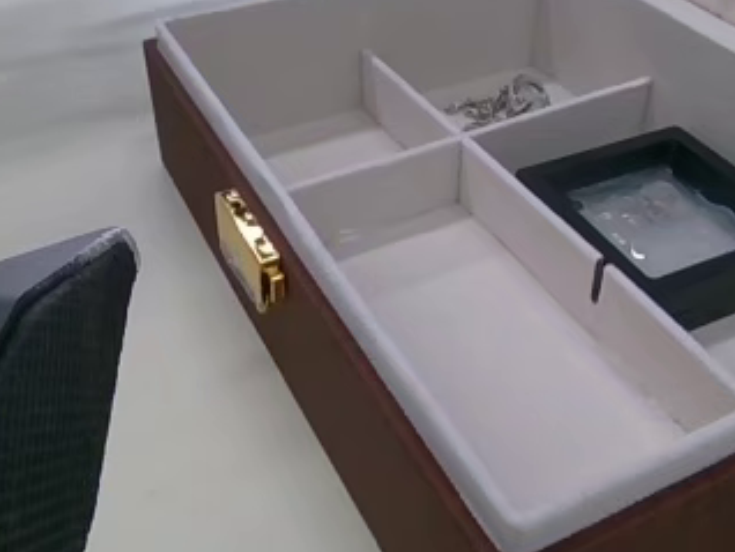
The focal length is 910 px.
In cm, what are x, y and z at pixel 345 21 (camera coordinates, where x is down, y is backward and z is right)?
(-9.4, -32.7, -0.9)

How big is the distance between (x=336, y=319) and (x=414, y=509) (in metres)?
0.043

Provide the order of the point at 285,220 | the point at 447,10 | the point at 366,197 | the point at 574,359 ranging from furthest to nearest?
the point at 447,10
the point at 366,197
the point at 574,359
the point at 285,220

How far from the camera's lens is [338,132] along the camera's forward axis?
34.0cm

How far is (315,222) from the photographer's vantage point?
0.281m

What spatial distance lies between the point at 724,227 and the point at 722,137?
35 mm

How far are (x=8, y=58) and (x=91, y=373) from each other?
35.9 centimetres

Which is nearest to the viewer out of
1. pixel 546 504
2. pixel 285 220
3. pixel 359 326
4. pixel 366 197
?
pixel 546 504

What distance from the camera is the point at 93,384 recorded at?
0.089 metres

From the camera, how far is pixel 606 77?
336 mm

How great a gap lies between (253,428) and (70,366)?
163mm

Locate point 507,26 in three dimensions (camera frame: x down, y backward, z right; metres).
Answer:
(-0.101, -0.358, 0.056)

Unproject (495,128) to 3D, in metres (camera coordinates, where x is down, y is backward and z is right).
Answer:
(-0.049, -0.295, 0.042)

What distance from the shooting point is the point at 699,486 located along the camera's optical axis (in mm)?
166

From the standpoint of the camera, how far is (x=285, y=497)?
0.227 meters

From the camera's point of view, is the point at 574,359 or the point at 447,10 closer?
the point at 574,359

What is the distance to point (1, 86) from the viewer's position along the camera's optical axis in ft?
1.258

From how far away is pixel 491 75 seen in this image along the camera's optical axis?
1.193 ft

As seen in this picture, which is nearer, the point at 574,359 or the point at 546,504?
the point at 546,504

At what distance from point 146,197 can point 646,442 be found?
18.8 centimetres

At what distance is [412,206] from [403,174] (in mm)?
13

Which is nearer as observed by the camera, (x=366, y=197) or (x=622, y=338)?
(x=622, y=338)

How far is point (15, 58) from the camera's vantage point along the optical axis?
15.81 inches
